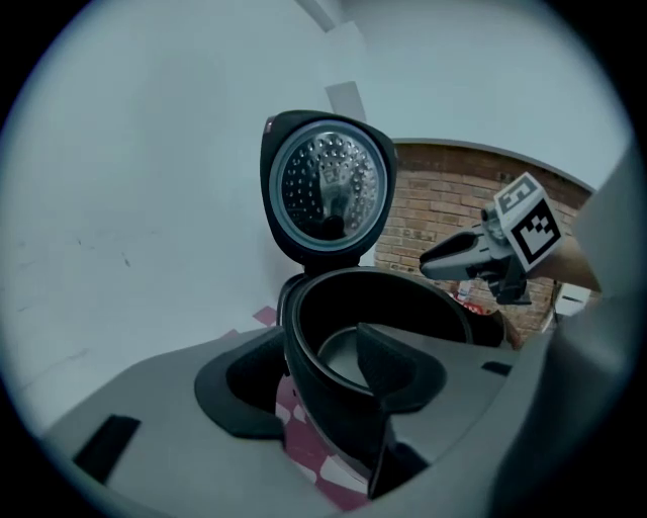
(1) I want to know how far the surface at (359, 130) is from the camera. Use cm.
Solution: Maybe 21.6 cm.
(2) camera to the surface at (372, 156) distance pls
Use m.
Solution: 0.252 m, roughly.
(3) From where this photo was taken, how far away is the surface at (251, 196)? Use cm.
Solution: Estimated at 36.0 cm.
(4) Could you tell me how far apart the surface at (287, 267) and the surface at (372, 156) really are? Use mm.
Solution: 421 mm or so.
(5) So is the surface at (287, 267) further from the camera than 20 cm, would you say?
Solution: Yes
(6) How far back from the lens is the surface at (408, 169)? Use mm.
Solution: I'd estimate 732 mm.
